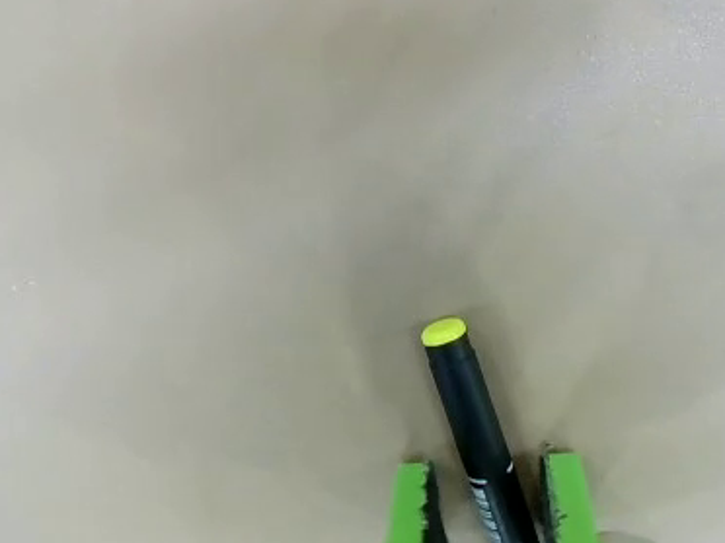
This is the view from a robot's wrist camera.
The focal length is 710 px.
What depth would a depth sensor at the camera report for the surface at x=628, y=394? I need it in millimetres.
142 millimeters

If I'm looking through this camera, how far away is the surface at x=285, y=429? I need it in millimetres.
157 millimeters

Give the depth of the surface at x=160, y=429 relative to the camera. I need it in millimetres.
162 millimeters

